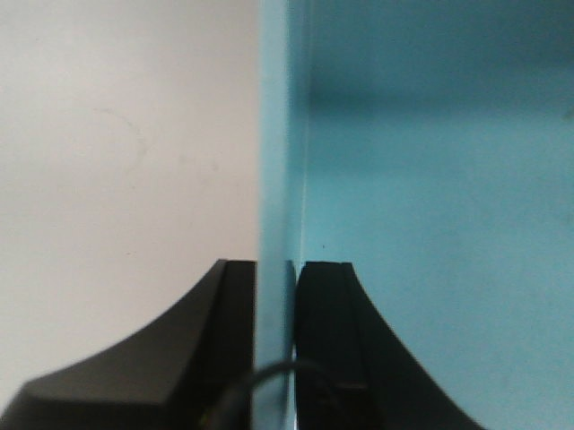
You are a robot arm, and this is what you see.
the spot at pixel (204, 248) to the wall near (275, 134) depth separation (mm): 96
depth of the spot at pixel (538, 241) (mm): 196
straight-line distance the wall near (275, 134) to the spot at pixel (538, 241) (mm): 126
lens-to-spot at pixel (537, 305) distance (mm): 198
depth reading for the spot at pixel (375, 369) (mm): 72
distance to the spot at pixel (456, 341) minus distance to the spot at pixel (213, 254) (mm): -65
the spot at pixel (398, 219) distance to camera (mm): 203
